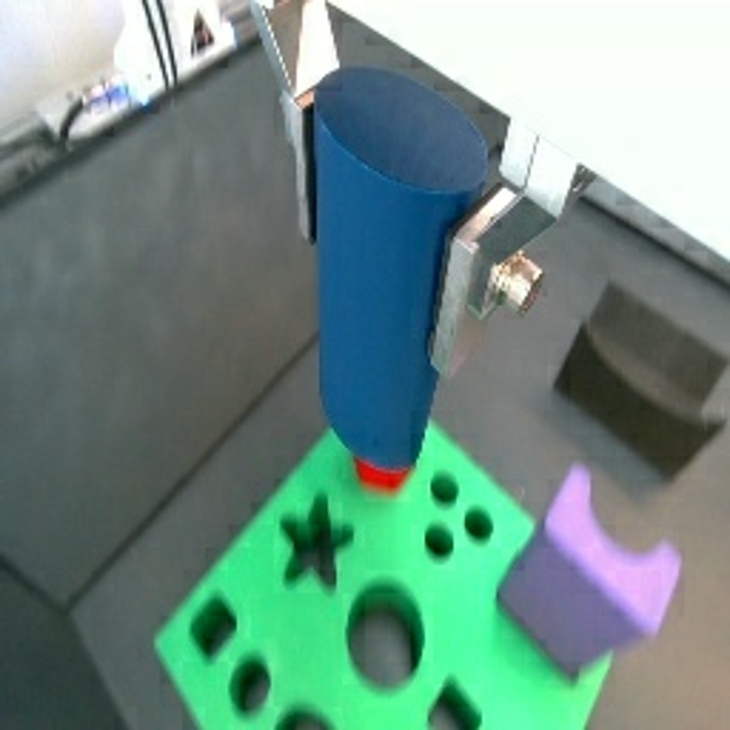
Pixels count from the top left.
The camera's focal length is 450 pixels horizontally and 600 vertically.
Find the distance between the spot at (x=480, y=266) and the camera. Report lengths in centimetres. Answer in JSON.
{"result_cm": 11.3}
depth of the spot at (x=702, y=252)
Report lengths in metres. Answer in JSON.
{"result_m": 0.508}
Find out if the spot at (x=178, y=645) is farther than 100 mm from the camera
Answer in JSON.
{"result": true}
